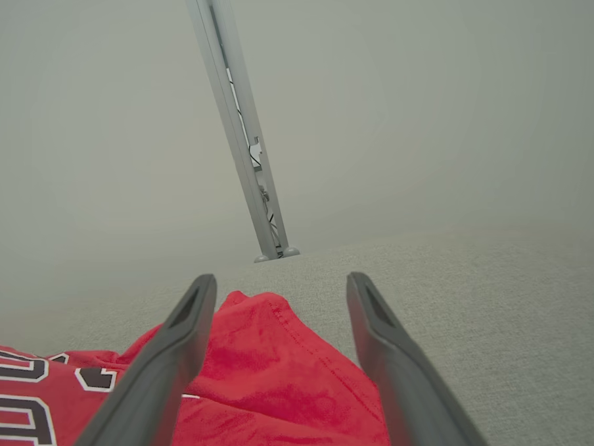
The distance from the camera to the red cloth seen at (x=264, y=387) is 8.2 inches.
The estimated depth of the surface at (x=169, y=362) from the camera is 2.7 inches.
Between the surface at (x=416, y=322) and the surface at (x=283, y=444), the nearer to the camera turns out to be the surface at (x=283, y=444).
The distance from the camera to the surface at (x=364, y=421) is 7.2 inches.
The vector from the surface at (x=169, y=362) to the red cloth seen at (x=264, y=387) has a length of 6.3 inches.
As for the surface at (x=286, y=65) and the surface at (x=320, y=223), the farther away is the surface at (x=320, y=223).
The depth of the surface at (x=240, y=161) is 26.6 inches.
